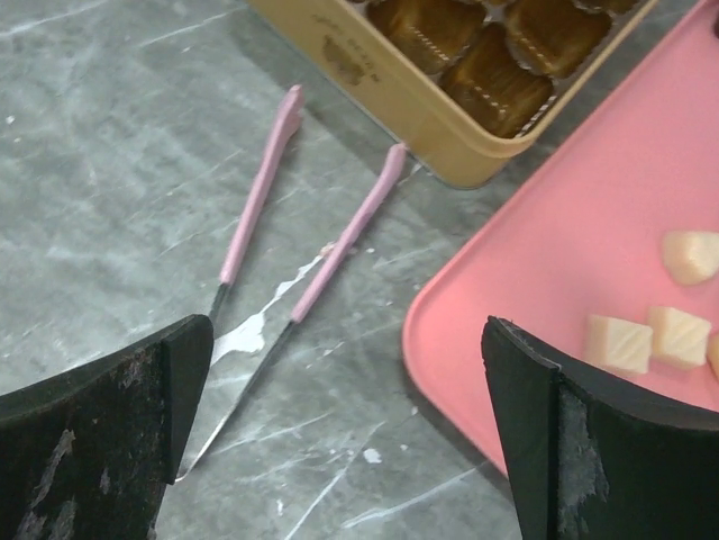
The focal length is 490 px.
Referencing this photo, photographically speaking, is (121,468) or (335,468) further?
(335,468)

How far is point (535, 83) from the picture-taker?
8.72 inches

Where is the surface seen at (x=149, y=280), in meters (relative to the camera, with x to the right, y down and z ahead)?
(-0.097, 0.005, 0.227)

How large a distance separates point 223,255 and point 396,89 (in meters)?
0.111

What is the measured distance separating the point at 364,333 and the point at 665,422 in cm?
17.5

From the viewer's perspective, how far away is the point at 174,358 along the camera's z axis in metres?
0.123

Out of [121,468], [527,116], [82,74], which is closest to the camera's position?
[121,468]

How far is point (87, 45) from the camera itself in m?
0.243

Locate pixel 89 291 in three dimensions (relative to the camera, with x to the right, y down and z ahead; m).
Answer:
(-0.124, 0.010, 0.224)

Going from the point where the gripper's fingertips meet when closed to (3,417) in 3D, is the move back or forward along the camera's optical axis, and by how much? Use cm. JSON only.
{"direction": "back", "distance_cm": 7.5}

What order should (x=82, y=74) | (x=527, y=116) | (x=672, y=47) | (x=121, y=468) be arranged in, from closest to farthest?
(x=121, y=468) < (x=527, y=116) < (x=82, y=74) < (x=672, y=47)

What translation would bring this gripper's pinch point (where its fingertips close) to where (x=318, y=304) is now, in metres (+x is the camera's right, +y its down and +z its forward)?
(-0.016, -0.002, 0.085)

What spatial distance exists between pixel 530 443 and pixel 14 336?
0.222 metres

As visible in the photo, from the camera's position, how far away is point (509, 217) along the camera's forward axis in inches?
9.70

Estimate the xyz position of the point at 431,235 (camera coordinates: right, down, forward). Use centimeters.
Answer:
(3.7, -1.7, 24.6)

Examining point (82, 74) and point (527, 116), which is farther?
point (82, 74)

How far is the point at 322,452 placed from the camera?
8.79 inches

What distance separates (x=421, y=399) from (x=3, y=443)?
0.615 ft

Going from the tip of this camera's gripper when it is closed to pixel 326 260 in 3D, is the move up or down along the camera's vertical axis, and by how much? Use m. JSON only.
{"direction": "up", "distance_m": 0.023}

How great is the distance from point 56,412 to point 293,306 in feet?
0.510

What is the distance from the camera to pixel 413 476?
0.741ft

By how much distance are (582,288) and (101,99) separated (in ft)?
0.847

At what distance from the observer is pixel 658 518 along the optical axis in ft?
0.204

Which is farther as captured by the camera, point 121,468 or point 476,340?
point 476,340

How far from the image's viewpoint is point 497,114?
244 mm

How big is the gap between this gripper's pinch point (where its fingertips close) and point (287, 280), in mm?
91

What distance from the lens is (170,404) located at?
12.1 cm
